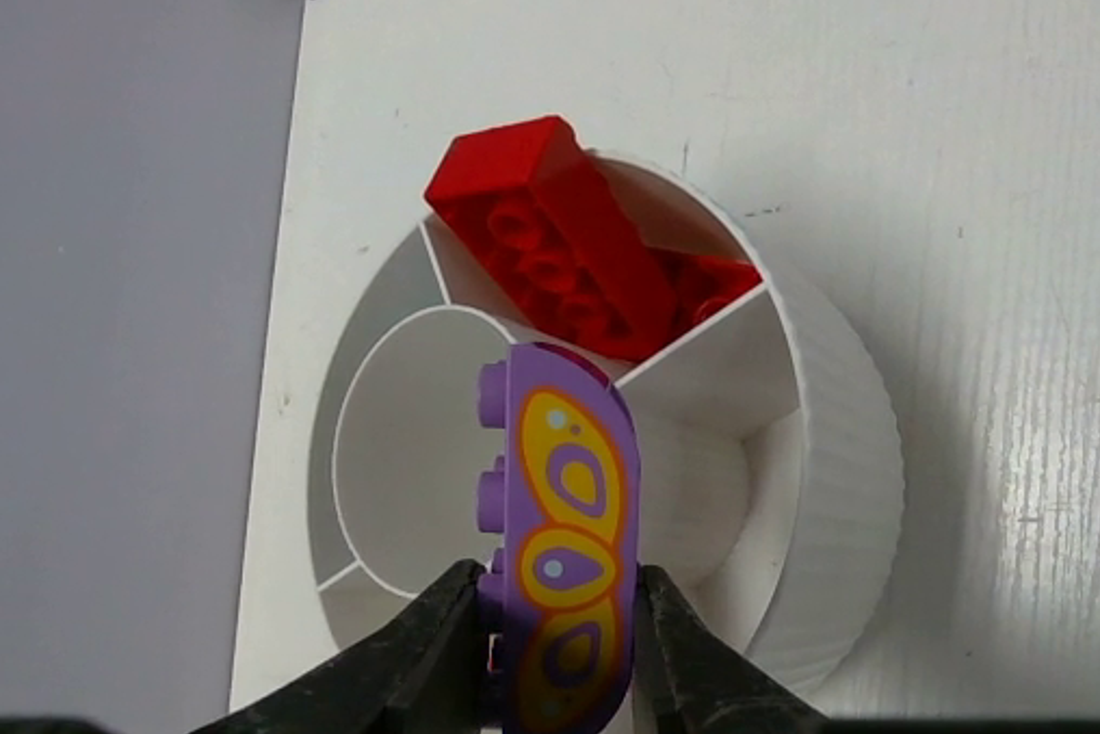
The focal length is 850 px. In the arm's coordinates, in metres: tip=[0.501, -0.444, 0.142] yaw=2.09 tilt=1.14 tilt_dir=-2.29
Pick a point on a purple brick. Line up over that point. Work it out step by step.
Purple brick: pixel (566, 514)
Where the gripper would land: (819, 598)
Error right in the picture ≈ 0.020 m (as if seen from straight overhead; perspective puts the point's pixel left of the landing spot)
Error up in the picture ≈ 0.008 m
Picture right, in the arm's axes = (cos(yaw), sin(yaw)) = (cos(2.09), sin(2.09)) = (-0.496, 0.868)
Picture up, in the arm's axes = (-sin(yaw), cos(yaw)) = (-0.868, -0.496)
Move = error right · picture right + error up · picture up = 0.020 · (-0.496, 0.868) + 0.008 · (-0.868, -0.496) = (-0.017, 0.013) m
Goal = tip + move = (0.501, -0.444) + (-0.017, 0.013) = (0.484, -0.431) m
Distance to move = √((-0.017)² + 0.013²) = 0.021 m
Lined up before moving (within 0.02 m)? 0.021 ≥ 0.02, so no
